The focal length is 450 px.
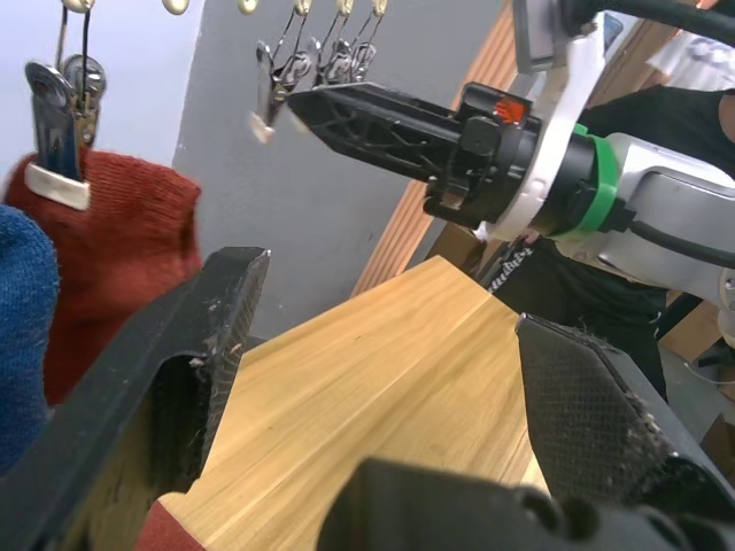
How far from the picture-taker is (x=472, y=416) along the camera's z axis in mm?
381

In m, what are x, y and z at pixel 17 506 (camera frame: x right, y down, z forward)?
(-0.033, 0.022, 0.042)

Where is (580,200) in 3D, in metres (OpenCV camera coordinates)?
(0.087, -0.030, 0.181)

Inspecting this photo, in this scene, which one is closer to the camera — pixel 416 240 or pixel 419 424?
pixel 419 424

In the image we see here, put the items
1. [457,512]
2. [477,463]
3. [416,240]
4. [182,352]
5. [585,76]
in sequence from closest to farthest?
[457,512] → [182,352] → [585,76] → [477,463] → [416,240]

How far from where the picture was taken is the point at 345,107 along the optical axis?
0.17 metres

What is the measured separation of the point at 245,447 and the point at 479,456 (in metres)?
0.18

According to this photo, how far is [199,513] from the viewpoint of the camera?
0.28 m

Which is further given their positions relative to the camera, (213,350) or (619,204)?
(619,204)

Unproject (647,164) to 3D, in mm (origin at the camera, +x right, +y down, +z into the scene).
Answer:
(115, -45, 182)

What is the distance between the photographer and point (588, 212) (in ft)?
0.60

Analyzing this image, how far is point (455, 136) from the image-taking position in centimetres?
17.2

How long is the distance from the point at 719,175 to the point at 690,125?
842mm

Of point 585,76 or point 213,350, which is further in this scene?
point 585,76

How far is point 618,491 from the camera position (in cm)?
6.6

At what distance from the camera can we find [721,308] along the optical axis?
0.20m

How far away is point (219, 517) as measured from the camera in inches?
11.03

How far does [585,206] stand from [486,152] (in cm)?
4.9

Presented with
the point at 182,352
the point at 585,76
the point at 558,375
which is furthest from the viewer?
the point at 585,76

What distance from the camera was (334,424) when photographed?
352 mm

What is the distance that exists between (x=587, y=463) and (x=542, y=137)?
13.5 cm

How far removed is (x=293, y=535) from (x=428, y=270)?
0.36 m

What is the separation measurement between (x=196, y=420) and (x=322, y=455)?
286 millimetres
